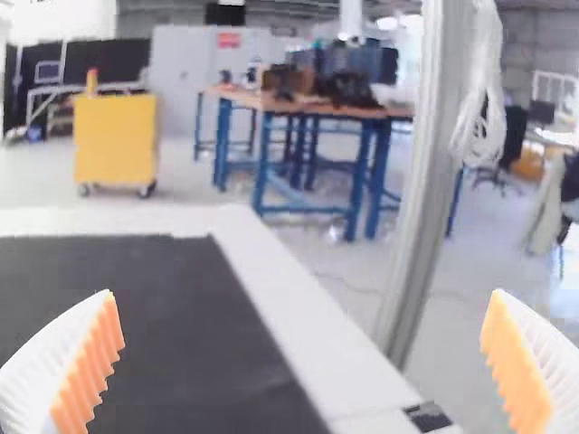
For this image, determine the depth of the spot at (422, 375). It's roughly 1.79 meters from the lens.
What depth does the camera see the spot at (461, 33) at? Around 0.87 meters.
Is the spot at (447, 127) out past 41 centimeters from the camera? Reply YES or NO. YES.
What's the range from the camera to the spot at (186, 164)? It's roughly 4.95 meters from the lens.
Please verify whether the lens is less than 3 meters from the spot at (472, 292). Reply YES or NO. YES.
